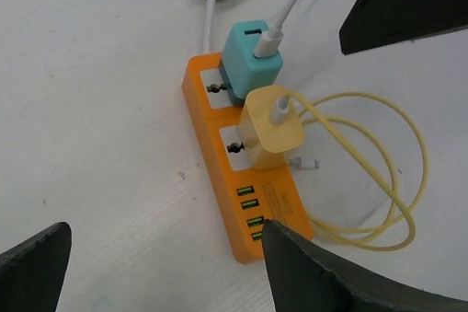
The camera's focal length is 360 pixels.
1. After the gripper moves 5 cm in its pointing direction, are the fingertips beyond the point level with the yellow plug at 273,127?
No
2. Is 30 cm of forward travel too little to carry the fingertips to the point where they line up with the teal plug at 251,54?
No
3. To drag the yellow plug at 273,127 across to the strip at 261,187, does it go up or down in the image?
Down
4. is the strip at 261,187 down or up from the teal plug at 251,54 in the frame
Down
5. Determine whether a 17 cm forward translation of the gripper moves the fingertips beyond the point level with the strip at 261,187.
Yes
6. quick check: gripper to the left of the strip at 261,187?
Yes
